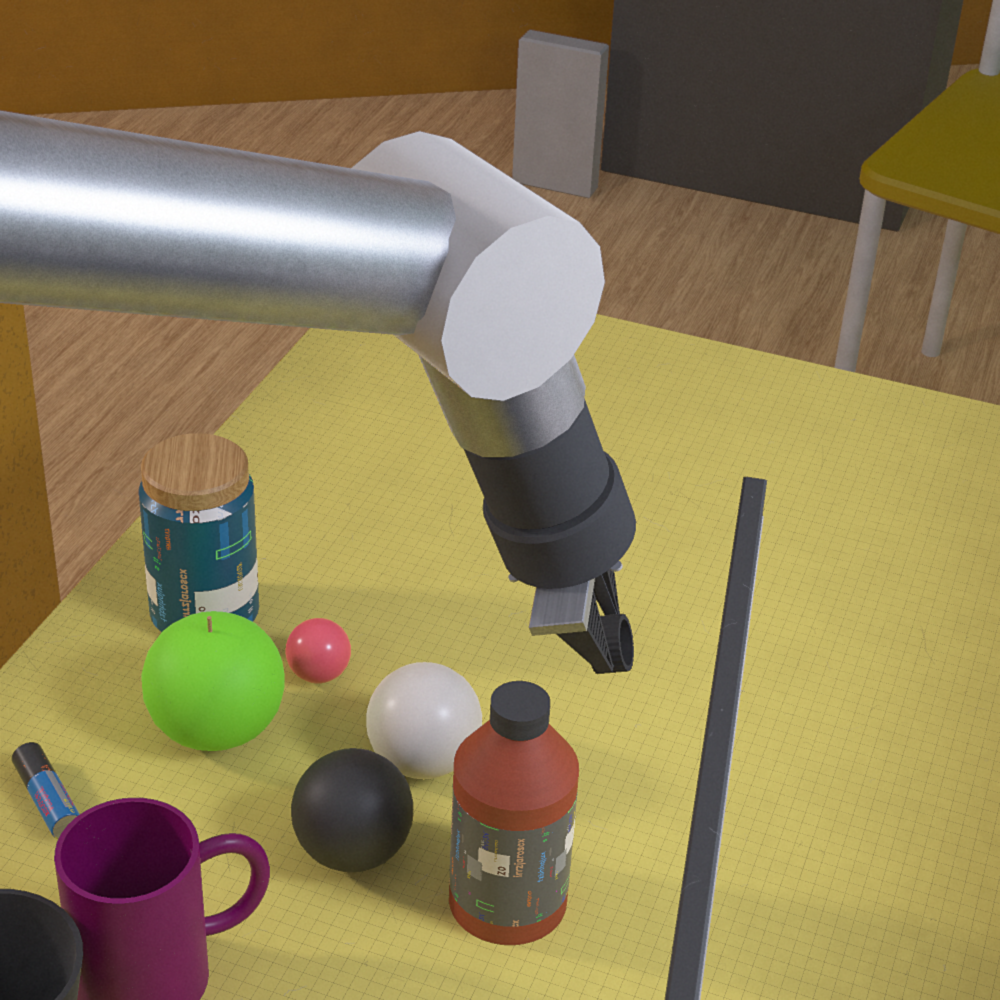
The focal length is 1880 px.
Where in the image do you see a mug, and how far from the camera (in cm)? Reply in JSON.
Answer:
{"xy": [155, 924], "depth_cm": 90.1}

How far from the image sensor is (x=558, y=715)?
114.2cm

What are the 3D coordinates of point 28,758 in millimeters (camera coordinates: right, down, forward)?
(-267, 147, 1068)

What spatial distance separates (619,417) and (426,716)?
0.42 m

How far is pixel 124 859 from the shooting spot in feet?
3.15

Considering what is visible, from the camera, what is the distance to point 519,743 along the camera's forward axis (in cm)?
93.5

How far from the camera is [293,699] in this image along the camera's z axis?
1.14 metres

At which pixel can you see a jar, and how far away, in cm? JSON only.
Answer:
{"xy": [198, 529], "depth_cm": 112.0}

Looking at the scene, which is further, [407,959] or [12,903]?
[407,959]

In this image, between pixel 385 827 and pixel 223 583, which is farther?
pixel 223 583

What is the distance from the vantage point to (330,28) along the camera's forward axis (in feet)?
11.35

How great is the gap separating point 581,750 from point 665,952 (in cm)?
15.6

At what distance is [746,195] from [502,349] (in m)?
2.69

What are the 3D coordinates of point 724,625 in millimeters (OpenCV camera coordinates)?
(66, 37, 557)

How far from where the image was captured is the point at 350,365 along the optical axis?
1448mm

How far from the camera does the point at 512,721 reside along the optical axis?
0.93 meters

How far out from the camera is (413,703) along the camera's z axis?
1.05 m

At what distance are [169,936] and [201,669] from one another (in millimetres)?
187
